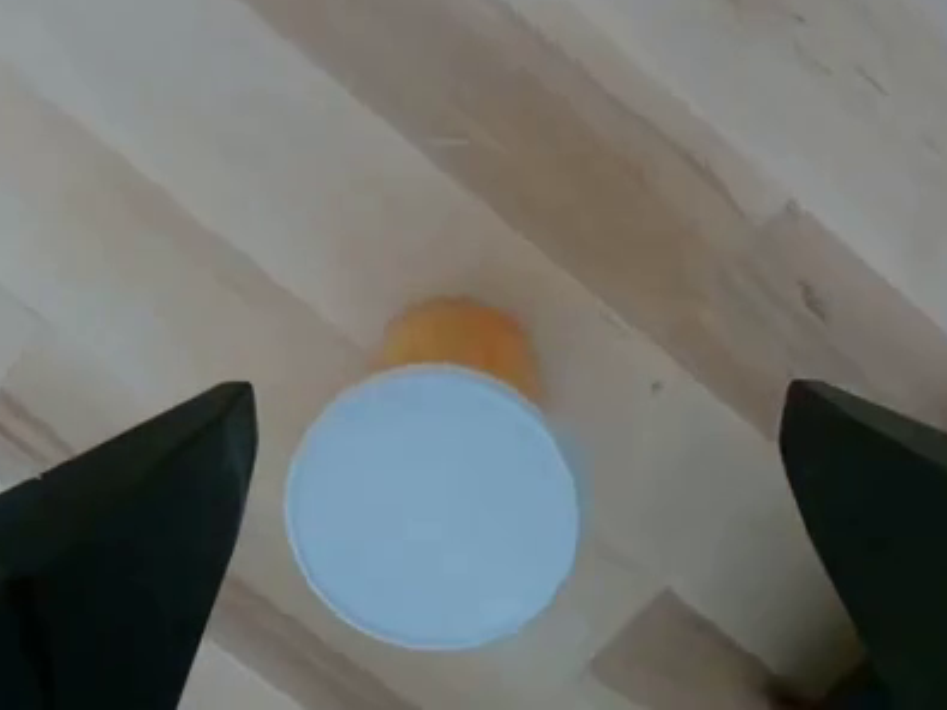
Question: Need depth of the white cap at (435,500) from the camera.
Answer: The white cap at (435,500) sits about 11.4 cm away.

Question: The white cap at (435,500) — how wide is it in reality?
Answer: roughly 4.4 cm

